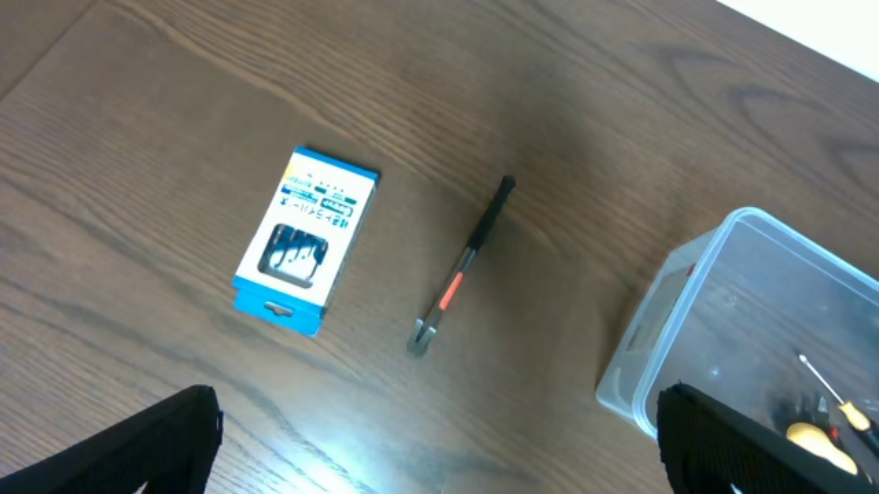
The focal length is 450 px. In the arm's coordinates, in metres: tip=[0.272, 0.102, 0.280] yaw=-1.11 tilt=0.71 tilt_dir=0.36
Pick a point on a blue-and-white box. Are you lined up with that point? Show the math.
Blue-and-white box: pixel (289, 273)
Going straight down, the gripper lands at: (409, 372)
Gap right in the image ≈ -0.103 m
Gap up in the image ≈ 0.078 m
Image right, in the arm's axes = (cos(yaw), sin(yaw)) = (cos(-1.11), sin(-1.11)) = (0.445, -0.896)
Image up, in the arm's axes = (-sin(yaw), cos(yaw)) = (0.896, 0.445)
Move = gap right · image right + gap up · image up = -0.103 · (0.445, -0.896) + 0.078 · (0.896, 0.445) = (0.024, 0.127) m
New position = tip + move = (0.272, 0.102) + (0.024, 0.127) = (0.296, 0.229) m
Length of the move = √(0.024² + 0.127²) = 0.129 m
Lined up (within 0.02 m)? 0.129 ≥ 0.02, so no
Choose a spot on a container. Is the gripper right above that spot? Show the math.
Container: pixel (756, 299)
Going straight down, the gripper lands at: (409, 372)
Gap right in the image ≈ 0.323 m
Gap up in the image ≈ 0.068 m
Image right, in the arm's axes = (cos(yaw), sin(yaw)) = (cos(-1.11), sin(-1.11)) = (0.445, -0.896)
Image up, in the arm's axes = (-sin(yaw), cos(yaw)) = (0.896, 0.445)
Move = gap right · image right + gap up · image up = 0.323 · (0.445, -0.896) + 0.068 · (0.896, 0.445) = (0.205, -0.259) m
New position = tip + move = (0.272, 0.102) + (0.205, -0.259) = (0.477, -0.157) m
Length of the move = √(0.205² + (-0.259)²) = 0.330 m
Lined up (within 0.02 m)? 0.330 ≥ 0.02, so no
